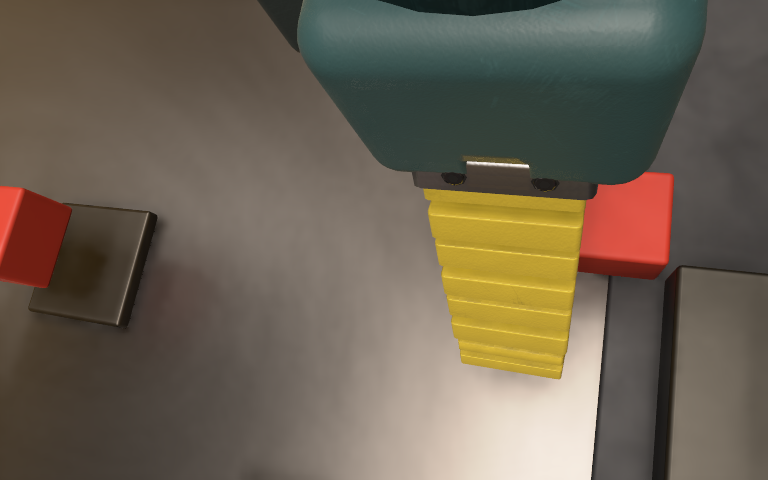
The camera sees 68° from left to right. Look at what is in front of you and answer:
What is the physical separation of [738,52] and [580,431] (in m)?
0.166

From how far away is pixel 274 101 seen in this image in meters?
0.298

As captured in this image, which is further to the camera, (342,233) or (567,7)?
(342,233)

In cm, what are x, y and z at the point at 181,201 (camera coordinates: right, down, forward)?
(-10.5, -2.0, 29.7)

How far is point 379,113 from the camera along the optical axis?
0.086 metres

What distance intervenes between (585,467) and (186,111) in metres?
0.260

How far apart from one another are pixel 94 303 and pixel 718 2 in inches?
12.54

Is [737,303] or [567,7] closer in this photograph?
[567,7]

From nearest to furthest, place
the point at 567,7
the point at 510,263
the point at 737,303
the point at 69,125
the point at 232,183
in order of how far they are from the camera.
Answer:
the point at 567,7 → the point at 510,263 → the point at 737,303 → the point at 232,183 → the point at 69,125

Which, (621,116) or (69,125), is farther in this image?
(69,125)

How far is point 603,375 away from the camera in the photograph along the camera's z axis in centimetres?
21.6

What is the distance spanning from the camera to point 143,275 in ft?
0.956

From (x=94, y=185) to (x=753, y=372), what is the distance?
31.7 cm

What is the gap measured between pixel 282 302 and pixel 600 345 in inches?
5.48

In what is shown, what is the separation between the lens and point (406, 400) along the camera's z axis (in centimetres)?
23.8

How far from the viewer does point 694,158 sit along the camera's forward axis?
8.97 inches

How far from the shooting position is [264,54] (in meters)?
0.308

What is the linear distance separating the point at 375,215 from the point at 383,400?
0.083 m

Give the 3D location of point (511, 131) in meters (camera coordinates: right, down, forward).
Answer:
(0.019, -0.016, 0.084)

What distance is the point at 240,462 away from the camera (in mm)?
251

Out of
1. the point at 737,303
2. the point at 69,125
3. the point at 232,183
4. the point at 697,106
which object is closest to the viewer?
the point at 737,303

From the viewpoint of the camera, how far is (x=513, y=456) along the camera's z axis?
0.221 meters

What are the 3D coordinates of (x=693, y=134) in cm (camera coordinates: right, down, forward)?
(12.5, -4.3, 23.0)
